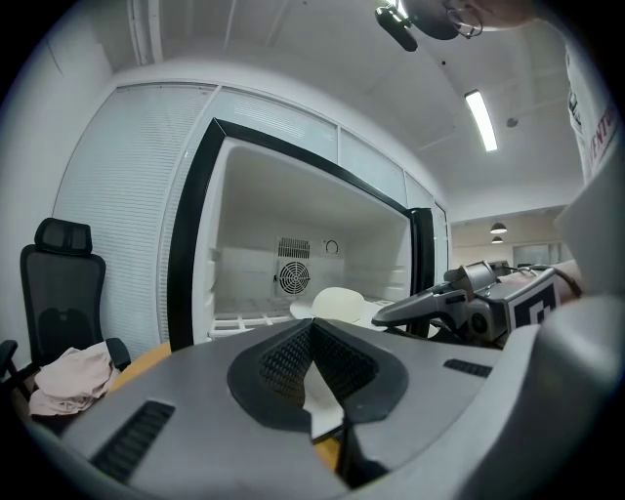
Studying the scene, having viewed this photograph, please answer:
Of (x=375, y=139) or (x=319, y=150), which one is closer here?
(x=319, y=150)

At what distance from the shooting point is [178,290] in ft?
0.284

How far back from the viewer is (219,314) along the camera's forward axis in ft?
0.547

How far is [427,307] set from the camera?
0.394 feet

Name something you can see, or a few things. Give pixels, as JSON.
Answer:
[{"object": "plate", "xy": [302, 309]}]

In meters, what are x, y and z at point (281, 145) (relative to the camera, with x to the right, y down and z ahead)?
(-0.032, -0.110, 0.138)

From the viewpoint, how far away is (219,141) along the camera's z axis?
10.5cm

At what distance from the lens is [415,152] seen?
189.4 cm

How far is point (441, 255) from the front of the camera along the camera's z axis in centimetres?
217.1

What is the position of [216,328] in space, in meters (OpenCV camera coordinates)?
(-0.103, 0.087, 0.131)

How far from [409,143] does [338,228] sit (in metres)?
2.648

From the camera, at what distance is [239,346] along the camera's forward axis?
65 mm

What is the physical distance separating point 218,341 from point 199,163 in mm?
135

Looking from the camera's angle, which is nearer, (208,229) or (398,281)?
(208,229)

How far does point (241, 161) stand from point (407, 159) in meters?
2.455

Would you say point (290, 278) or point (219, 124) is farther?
point (290, 278)

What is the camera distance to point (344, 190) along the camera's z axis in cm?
19.6

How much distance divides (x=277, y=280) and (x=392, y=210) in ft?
0.922
